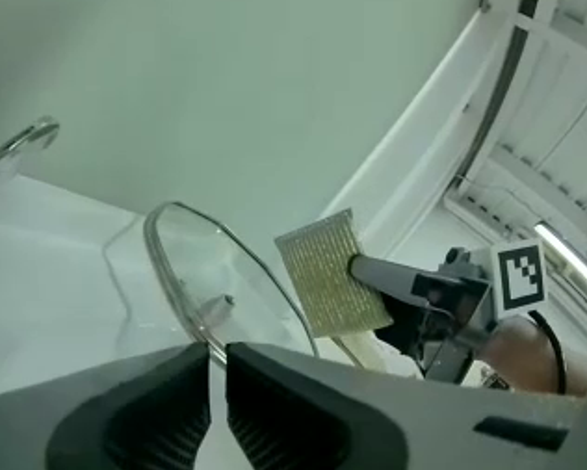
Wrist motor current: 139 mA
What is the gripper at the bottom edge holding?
Nothing visible
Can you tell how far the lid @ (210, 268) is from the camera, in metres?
Approximately 0.450 m
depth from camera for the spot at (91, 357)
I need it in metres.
Approximately 0.190 m
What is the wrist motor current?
The wrist motor current is 139 mA.
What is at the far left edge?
It is a curved, shiny metal piece, only partly in view.
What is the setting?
A white sink or basin indoors
